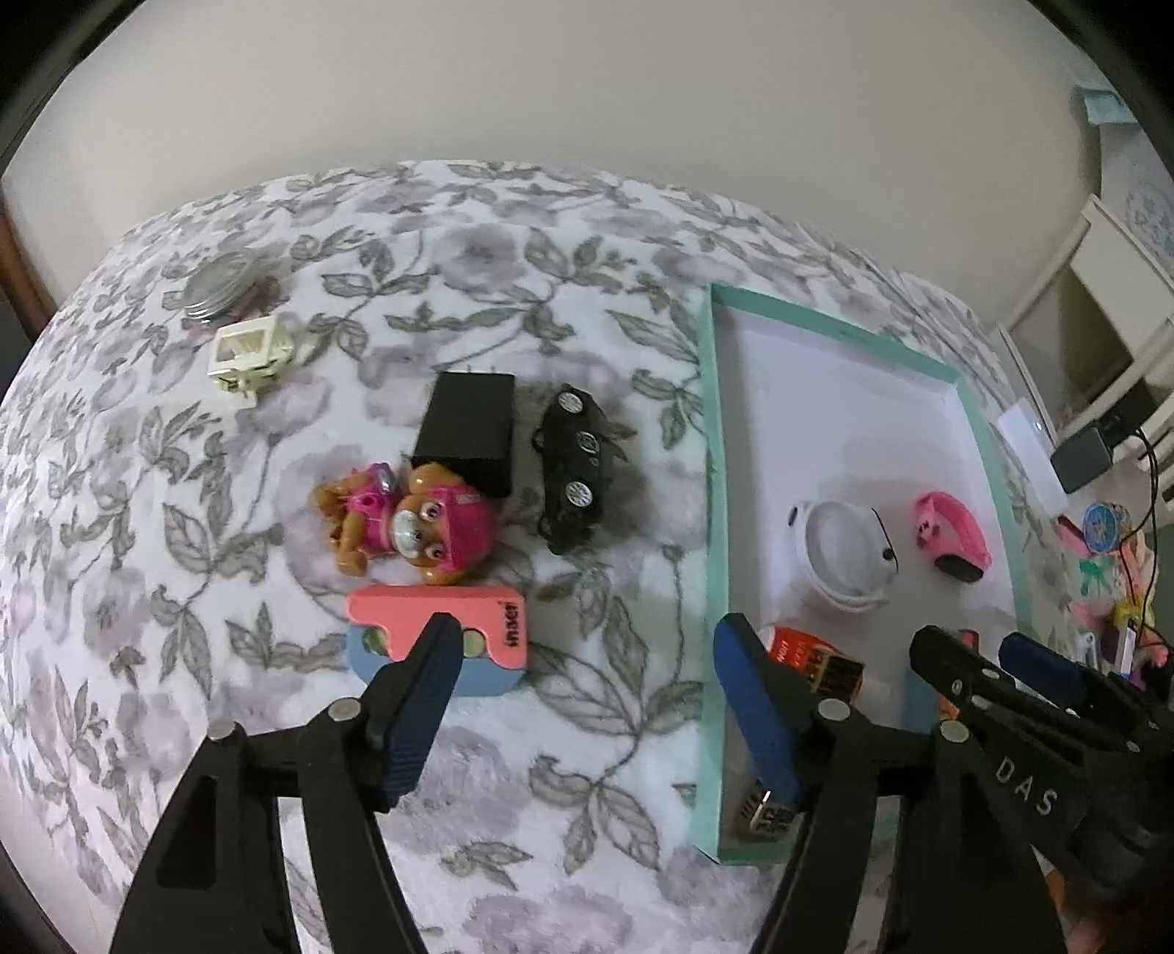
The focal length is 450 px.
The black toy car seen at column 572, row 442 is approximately 3 cm in width.
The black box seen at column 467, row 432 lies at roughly 18 cm from the camera.
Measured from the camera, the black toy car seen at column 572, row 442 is 18 cm away.
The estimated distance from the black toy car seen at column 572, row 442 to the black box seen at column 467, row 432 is 4 cm.
